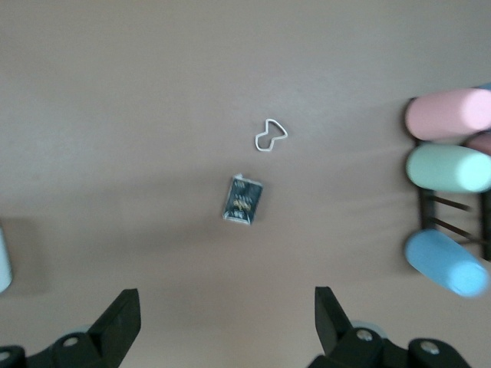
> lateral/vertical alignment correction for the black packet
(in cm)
Right: 0.9 cm; up: 0.3 cm.
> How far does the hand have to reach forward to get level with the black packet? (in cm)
Roughly 36.2 cm.
